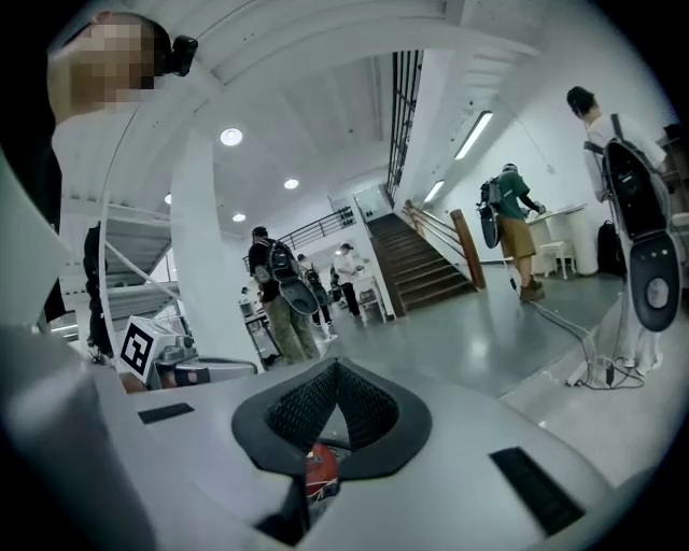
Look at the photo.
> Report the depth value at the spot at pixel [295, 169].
The spot at pixel [295, 169] sits about 426 centimetres away.
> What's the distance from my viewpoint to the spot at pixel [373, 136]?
Roughly 390 centimetres from the viewpoint.
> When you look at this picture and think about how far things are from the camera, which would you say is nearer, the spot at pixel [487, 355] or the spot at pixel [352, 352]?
The spot at pixel [487, 355] is in front.
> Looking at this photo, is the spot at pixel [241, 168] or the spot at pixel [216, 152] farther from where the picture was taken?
I think the spot at pixel [241, 168].
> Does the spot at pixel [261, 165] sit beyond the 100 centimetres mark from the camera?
yes
